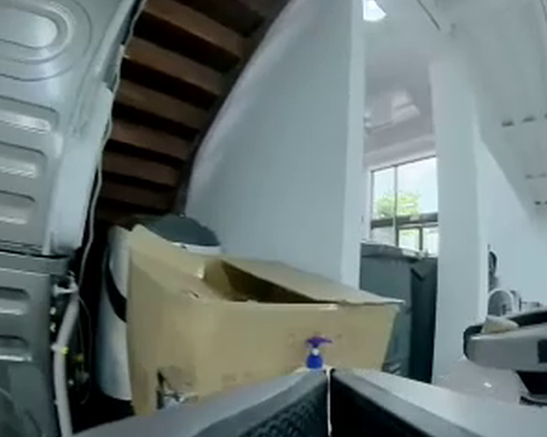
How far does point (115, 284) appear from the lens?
3.901 feet

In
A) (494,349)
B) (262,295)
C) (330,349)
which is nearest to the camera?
(494,349)

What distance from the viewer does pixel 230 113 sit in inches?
80.46

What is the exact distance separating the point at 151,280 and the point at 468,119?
1834mm

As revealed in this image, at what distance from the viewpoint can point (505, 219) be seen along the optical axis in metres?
4.763

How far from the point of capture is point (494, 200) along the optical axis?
4684mm

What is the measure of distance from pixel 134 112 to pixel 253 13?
0.956 m

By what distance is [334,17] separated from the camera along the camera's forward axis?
1.241 metres

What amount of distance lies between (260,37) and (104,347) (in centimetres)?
181.2

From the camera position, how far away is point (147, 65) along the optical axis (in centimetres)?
148.9

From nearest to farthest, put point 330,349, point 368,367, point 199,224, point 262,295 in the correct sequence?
point 330,349, point 368,367, point 262,295, point 199,224

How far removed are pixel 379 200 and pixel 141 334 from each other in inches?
172.94

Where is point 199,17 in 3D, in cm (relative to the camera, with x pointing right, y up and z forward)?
(-45.1, 114.1, 143.0)

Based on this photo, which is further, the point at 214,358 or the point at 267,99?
the point at 267,99

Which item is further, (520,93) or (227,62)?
(520,93)

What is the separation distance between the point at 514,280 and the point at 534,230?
1.218m

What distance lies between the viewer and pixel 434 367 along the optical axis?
1304mm

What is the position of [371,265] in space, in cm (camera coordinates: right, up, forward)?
(43.8, -21.2, 118.7)

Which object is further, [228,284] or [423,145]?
[423,145]

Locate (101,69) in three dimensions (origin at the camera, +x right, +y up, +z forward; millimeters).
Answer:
(-446, 379, 638)

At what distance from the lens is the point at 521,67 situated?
1.701 metres

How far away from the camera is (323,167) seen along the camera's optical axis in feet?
3.583

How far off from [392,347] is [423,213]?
3.225 m
